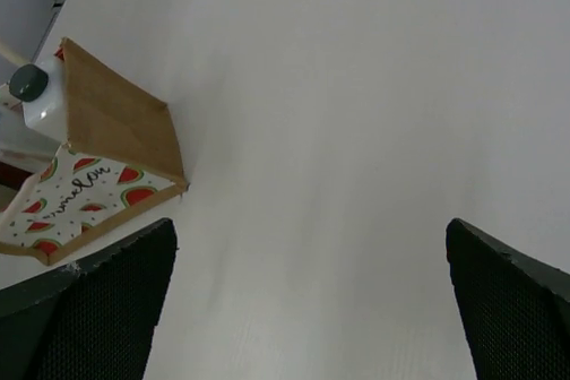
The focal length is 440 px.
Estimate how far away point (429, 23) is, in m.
0.484
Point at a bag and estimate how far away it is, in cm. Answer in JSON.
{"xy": [118, 165], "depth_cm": 45.1}
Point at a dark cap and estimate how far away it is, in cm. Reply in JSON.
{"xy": [29, 80], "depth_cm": 40.7}
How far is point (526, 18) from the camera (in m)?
0.443
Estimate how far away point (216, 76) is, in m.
0.574
